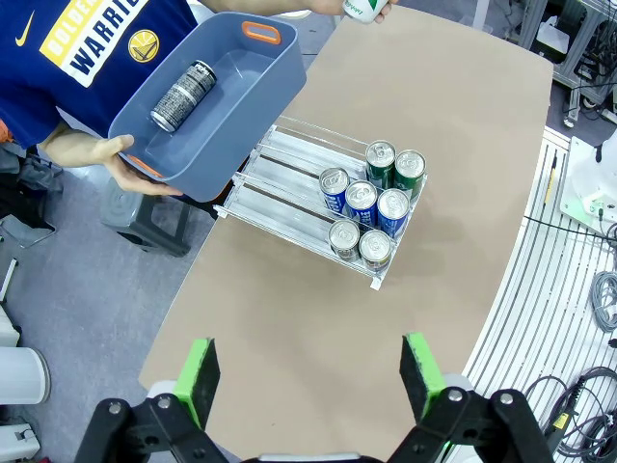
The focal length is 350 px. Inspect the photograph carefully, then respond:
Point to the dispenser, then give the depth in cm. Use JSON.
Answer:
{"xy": [281, 164], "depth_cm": 74.9}

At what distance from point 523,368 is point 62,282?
2.401 m

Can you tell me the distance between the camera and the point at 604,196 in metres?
0.634

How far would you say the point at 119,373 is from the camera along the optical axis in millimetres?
1609

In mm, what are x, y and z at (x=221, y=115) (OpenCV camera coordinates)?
(-139, -189, 518)

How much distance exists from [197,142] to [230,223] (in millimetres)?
258

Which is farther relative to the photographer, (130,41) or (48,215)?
(48,215)

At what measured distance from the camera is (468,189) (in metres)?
0.660

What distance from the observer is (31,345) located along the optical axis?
5.783 feet

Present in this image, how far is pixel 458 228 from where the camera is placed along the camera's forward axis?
64.6 centimetres

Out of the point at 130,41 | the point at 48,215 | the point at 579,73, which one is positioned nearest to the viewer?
the point at 130,41

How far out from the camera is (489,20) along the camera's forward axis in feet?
5.896

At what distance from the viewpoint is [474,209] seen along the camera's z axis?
64.8 centimetres

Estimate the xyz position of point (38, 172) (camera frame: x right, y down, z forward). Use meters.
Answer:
(-1.800, -0.415, 1.783)

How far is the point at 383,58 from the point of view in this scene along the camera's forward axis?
0.779 meters

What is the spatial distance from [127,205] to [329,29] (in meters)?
1.628

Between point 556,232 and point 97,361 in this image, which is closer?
point 556,232

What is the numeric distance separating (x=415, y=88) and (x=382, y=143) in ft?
0.928
